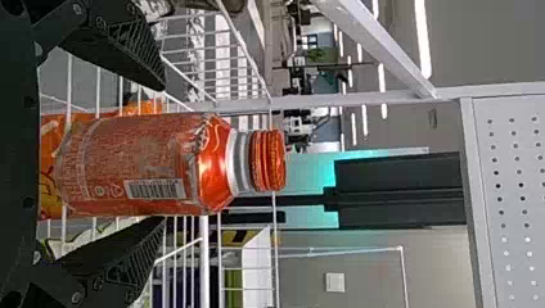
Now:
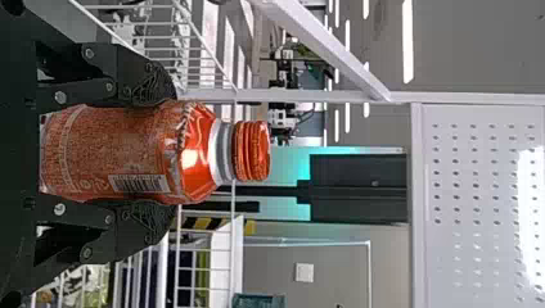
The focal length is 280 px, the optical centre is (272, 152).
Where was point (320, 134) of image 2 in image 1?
[337, 138]
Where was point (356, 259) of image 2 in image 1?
[389, 266]
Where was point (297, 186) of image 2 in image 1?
[324, 194]
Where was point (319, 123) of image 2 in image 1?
[335, 128]
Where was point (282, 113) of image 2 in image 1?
[298, 120]
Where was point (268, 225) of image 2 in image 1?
[294, 235]
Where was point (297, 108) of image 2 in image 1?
[313, 114]
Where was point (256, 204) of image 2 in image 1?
[281, 214]
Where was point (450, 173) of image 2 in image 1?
[512, 173]
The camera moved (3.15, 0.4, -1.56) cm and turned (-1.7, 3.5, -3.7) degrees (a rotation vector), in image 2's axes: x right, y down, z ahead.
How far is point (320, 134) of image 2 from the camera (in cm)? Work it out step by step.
In image 1: (337, 138)
Lens distortion: small
With the camera's turn undone = (337, 138) rotated by (1.7, -3.5, 3.7) degrees = (320, 134)
Parallax in x = 320 − 320 = 0 px, too small to triangulate
Depth ≈ 792.4 cm
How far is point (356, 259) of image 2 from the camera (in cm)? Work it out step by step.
In image 1: (389, 266)
Lens distortion: small
With the camera's turn undone = (389, 266) rotated by (1.7, -3.5, 3.7) degrees = (361, 261)
Parallax in x = 361 − 356 = 5 px, too small to triangulate
Depth ≈ 189.8 cm
